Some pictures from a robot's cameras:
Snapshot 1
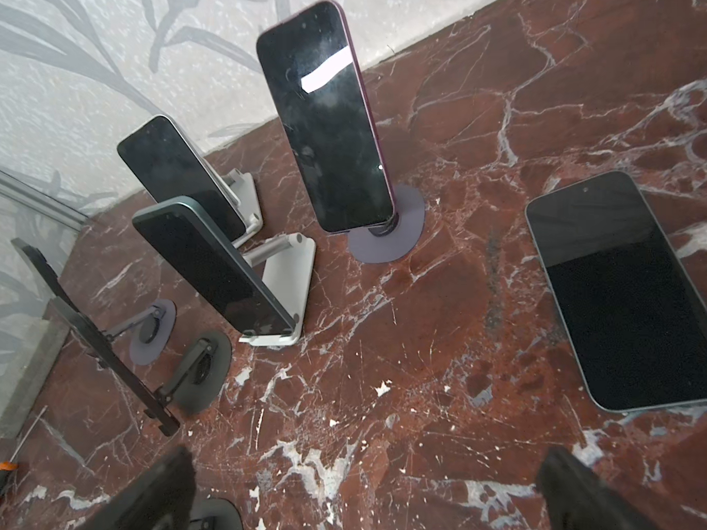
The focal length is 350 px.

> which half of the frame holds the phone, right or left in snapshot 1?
Right.
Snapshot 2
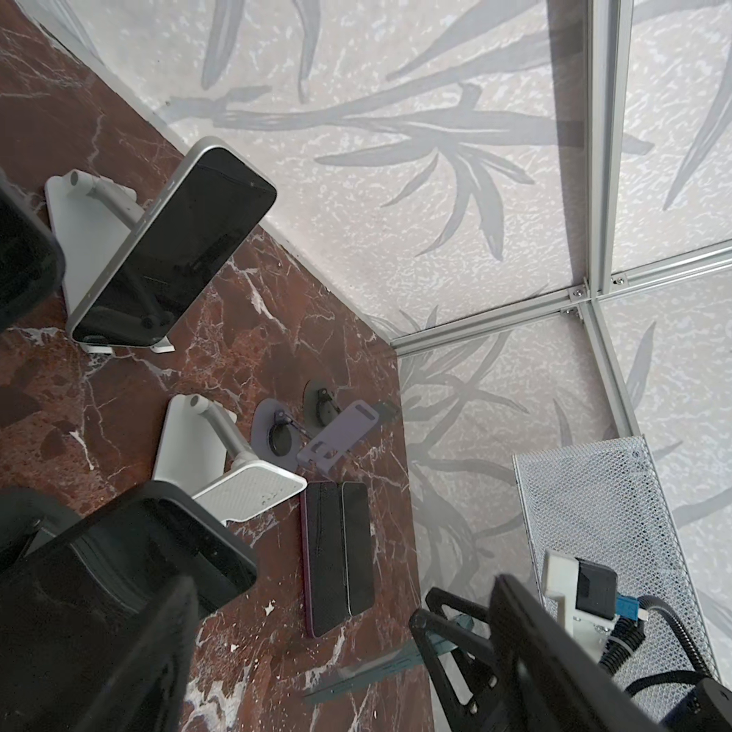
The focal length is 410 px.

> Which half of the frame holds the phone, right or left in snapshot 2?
Left.
